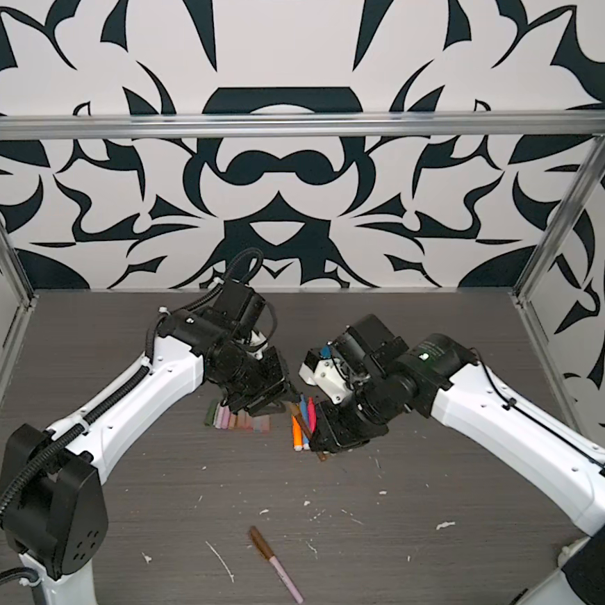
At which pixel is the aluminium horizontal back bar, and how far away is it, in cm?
(199, 123), 95.3 cm
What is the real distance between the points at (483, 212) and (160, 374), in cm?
86.4
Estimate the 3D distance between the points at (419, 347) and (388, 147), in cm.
57.7
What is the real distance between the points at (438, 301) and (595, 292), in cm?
32.5
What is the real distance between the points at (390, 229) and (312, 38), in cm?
44.7
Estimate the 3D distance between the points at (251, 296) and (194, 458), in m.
0.405
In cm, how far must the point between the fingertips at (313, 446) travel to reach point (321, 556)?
20.7
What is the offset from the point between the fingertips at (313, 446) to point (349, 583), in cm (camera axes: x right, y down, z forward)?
6.1, 22.3, 4.7
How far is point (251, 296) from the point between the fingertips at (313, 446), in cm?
24.7
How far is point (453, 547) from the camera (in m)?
0.869
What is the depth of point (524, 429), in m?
0.495
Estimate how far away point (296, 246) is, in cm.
118.6
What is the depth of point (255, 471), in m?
0.955
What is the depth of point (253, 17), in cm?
82.6
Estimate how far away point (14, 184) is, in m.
1.060
